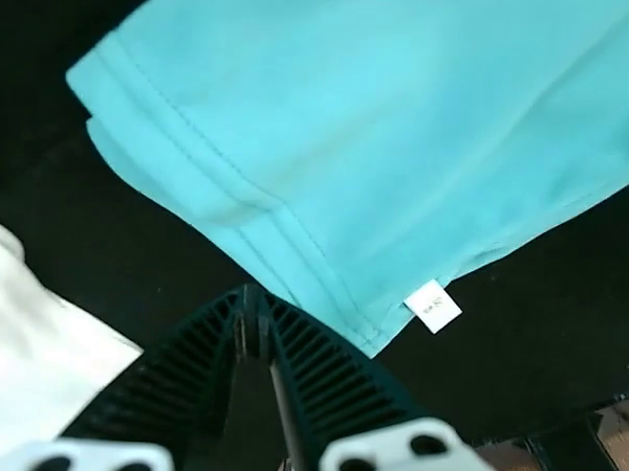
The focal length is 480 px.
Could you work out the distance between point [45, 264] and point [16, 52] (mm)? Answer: roughly 82 mm
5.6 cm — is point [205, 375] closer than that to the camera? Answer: no
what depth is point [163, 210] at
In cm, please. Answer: roughly 18.4 cm
